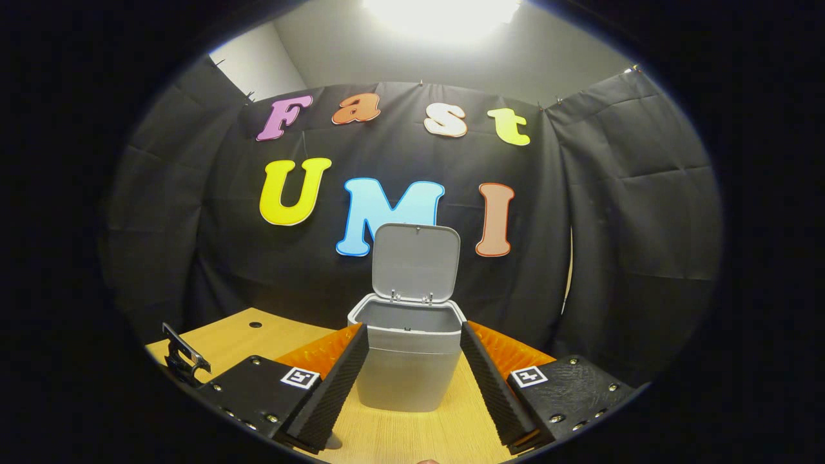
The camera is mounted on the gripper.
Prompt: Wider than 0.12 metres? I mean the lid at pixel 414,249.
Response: yes

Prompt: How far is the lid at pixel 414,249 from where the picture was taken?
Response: 44.8 centimetres

